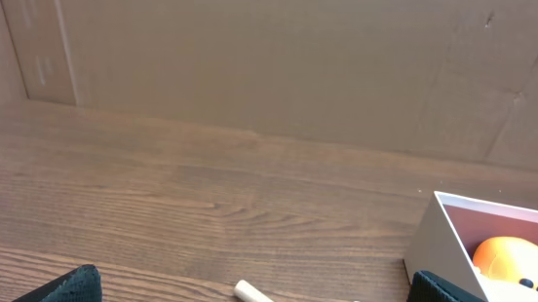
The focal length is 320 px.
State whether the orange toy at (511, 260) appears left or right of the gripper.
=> right
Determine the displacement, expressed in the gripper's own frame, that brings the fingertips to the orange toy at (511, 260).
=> Right: 224 mm, then down: 121 mm, then forward: 143 mm.
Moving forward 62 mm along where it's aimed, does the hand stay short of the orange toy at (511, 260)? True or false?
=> True.
